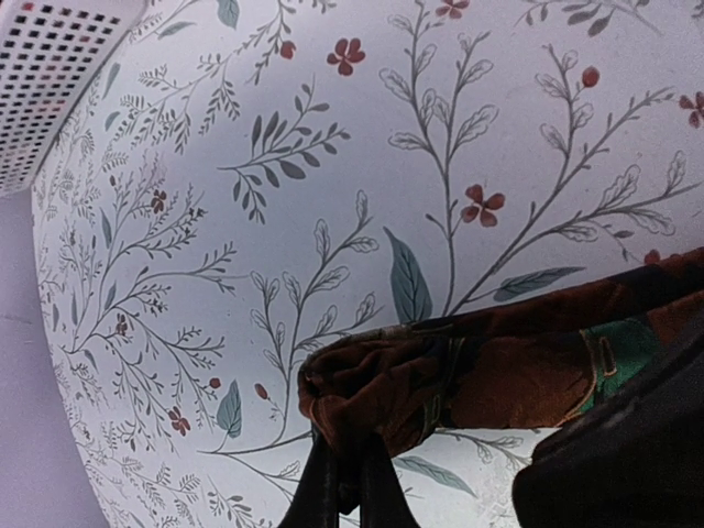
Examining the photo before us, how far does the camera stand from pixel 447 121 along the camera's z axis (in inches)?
4.62

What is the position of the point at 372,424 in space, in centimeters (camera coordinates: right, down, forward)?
(0.6, 4.0, 8.4)

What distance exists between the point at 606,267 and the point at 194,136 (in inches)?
7.39

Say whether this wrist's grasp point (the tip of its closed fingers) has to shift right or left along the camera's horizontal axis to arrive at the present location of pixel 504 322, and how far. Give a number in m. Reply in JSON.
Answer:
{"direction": "right", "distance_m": 0.047}

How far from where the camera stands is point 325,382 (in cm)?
9.0

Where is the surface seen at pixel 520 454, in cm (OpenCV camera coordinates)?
(5.9, 6.7, 10.7)

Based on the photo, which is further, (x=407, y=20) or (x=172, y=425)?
(x=172, y=425)

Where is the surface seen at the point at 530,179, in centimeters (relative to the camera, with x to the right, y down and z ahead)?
(5.6, -2.4, 10.6)

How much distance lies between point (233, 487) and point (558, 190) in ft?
0.67

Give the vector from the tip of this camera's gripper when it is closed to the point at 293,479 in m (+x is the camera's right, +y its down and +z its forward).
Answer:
(-0.026, 0.050, 0.058)

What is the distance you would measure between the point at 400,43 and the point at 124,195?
18.7 cm

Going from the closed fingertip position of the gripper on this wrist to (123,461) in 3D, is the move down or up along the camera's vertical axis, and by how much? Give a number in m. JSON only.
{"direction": "down", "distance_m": 0.110}

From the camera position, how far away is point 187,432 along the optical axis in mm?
186

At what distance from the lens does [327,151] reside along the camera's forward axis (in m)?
0.14

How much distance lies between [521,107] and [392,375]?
0.299 feet

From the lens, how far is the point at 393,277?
0.420 ft

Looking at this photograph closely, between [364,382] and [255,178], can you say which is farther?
[255,178]

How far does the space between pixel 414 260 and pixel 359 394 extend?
0.180 feet

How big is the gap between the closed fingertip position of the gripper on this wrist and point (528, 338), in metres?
0.06

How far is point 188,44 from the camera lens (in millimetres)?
179

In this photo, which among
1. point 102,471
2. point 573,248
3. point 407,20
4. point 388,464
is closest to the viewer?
point 388,464

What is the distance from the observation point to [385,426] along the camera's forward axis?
90 mm

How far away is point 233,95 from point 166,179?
0.201ft

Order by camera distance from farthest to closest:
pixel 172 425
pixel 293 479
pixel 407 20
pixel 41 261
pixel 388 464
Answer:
pixel 41 261 > pixel 172 425 > pixel 293 479 > pixel 407 20 > pixel 388 464

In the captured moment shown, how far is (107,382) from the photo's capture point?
0.763 feet

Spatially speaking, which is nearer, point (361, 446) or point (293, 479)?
point (361, 446)

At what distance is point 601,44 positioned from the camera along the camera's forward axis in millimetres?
91
